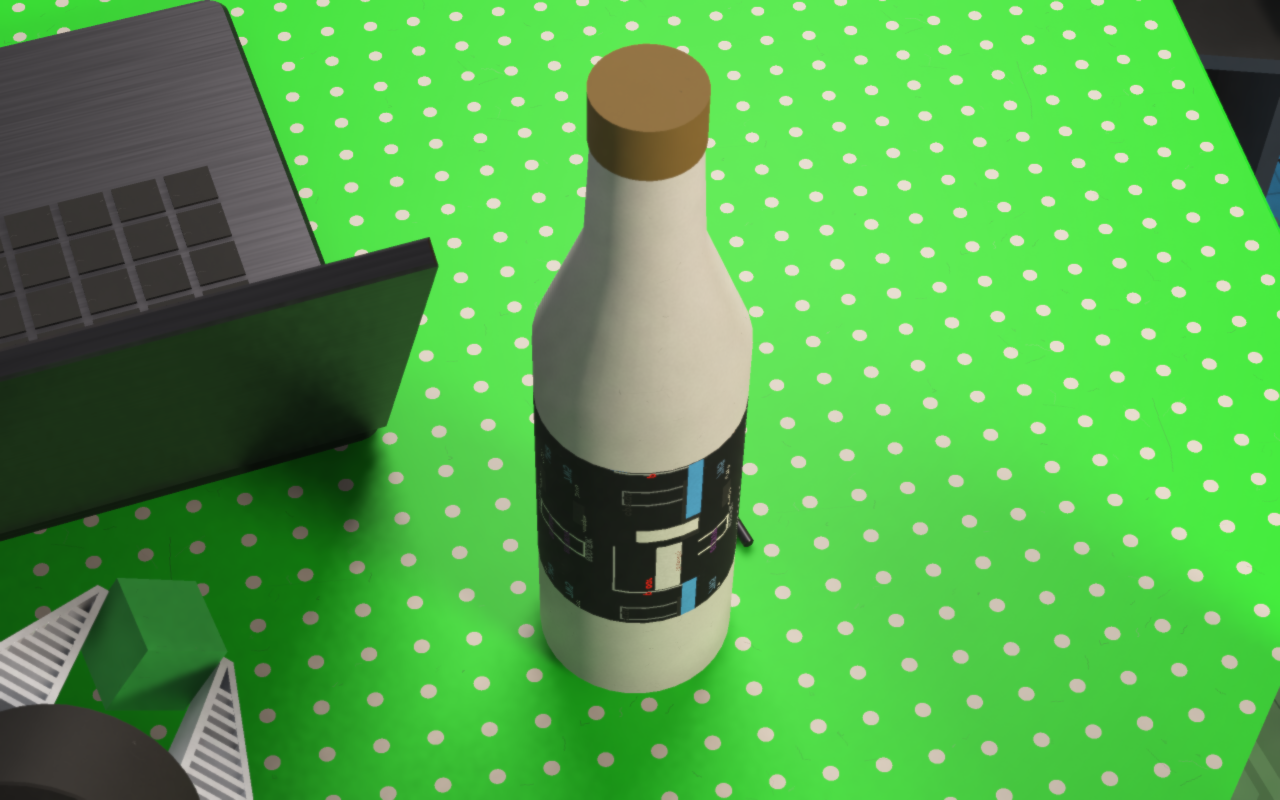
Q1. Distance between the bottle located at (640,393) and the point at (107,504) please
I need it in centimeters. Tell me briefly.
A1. Around 22.9 centimetres.

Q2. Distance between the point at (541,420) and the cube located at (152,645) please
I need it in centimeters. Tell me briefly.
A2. Around 12.1 centimetres.

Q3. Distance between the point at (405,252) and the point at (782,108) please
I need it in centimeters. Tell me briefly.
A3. Around 32.2 centimetres.

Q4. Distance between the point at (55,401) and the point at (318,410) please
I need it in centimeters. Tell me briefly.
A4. Around 12.7 centimetres.

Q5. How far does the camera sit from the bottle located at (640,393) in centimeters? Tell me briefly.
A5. Estimated at 62.5 centimetres.

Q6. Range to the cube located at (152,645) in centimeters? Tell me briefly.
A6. Its depth is about 62.1 centimetres.

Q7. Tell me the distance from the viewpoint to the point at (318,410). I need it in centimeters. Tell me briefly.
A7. It's about 73.1 centimetres away.

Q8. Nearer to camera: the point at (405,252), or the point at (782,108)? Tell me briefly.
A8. The point at (405,252) is closer to the camera.

